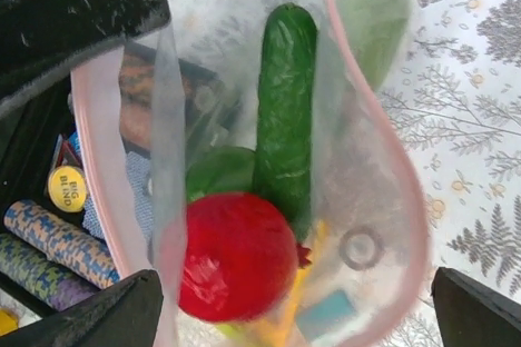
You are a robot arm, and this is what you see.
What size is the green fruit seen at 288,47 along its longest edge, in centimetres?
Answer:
11
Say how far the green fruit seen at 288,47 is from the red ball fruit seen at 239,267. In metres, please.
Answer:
0.11
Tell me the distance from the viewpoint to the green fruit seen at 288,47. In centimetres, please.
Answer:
23
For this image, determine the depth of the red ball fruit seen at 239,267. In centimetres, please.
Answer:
24
